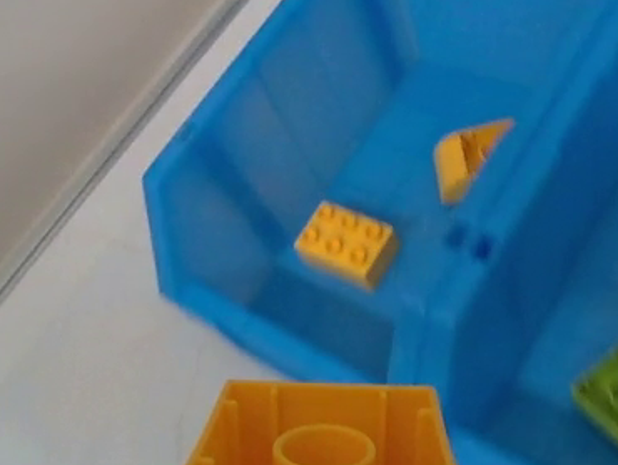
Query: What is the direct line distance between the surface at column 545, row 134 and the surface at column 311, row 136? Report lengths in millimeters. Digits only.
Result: 158
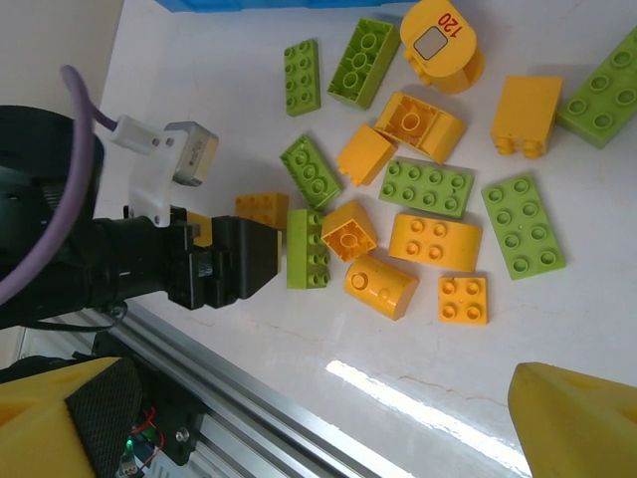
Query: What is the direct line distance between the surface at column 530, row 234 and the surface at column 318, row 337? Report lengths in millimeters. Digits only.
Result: 182
